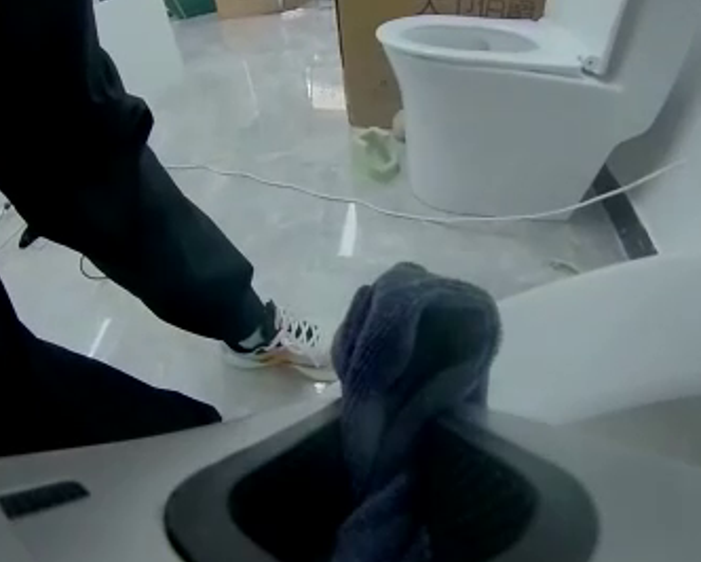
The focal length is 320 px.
How far away from the viewer does the spot at pixel (x=222, y=366) sit? No need to be exact.
Answer:
~60cm
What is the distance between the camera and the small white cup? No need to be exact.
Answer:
I don't see any small white cup in this image.
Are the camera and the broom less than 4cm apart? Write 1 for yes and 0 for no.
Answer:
No broom in view, so I can't say.
What's the depth to the cloth? No need to be exact.
Answer:
~9cm
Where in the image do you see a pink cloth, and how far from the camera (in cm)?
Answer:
I can't see the pink cloth here.
